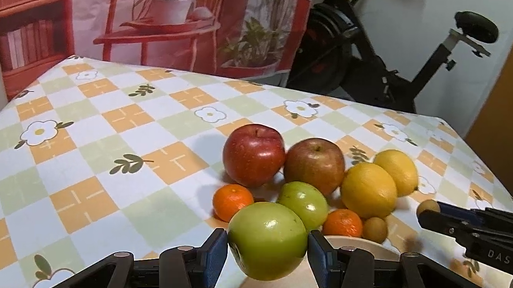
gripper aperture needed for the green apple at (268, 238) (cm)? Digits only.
4.0
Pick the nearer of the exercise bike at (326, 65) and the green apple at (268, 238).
green apple
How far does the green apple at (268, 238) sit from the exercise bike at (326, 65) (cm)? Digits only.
138.2
